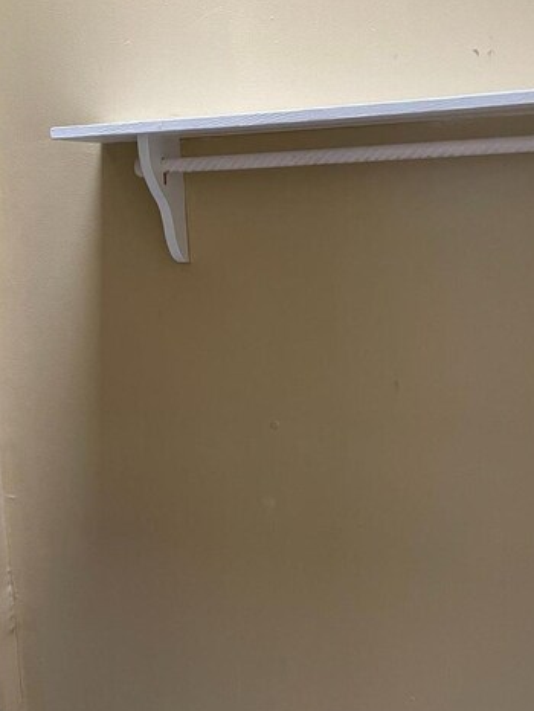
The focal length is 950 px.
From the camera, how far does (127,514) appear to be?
1.87 m

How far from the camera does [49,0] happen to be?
175 centimetres

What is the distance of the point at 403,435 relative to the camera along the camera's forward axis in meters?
1.66

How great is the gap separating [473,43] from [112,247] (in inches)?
29.4

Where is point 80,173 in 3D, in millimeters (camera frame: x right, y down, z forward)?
(-355, -346, 1787)

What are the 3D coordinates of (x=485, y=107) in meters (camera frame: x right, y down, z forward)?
(0.31, -0.36, 1.36)

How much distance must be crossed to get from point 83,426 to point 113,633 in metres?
0.43

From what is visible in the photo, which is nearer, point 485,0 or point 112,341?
point 485,0

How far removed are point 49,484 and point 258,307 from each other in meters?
0.58

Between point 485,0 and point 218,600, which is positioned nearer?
point 485,0

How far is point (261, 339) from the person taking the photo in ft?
5.66

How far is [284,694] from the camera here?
5.95ft

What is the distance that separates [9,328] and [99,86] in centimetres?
51

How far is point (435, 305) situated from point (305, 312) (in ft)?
0.76

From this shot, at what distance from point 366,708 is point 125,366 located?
777mm

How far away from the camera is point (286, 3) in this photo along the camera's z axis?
161 cm

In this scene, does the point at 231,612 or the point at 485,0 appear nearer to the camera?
the point at 485,0

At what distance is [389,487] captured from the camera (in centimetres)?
169

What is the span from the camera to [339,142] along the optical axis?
1627 millimetres

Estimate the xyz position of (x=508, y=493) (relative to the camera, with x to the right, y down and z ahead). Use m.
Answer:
(0.41, 0.23, 1.62)

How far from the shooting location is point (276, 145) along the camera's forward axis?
1.66m
